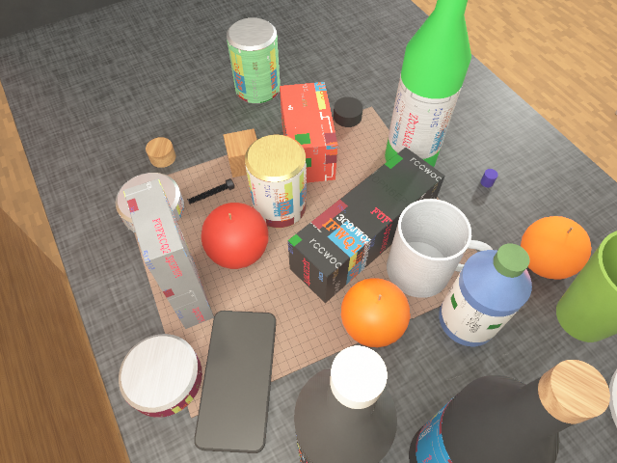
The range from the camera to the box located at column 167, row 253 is 17 inches.
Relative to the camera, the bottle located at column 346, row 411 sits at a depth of 11 inches.
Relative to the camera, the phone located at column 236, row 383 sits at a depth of 21 inches.
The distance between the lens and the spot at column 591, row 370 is 10 inches.
